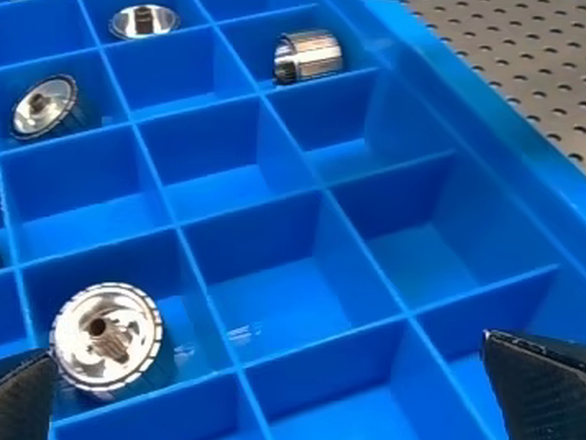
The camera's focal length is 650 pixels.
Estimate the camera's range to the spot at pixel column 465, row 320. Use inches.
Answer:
8.1 inches
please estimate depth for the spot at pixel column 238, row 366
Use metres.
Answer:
0.177 metres
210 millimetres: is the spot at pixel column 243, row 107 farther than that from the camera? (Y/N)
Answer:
Y
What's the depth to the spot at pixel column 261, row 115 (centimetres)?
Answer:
26.3 centimetres
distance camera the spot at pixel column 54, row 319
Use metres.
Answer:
0.193 metres
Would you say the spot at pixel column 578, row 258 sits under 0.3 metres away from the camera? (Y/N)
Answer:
Y
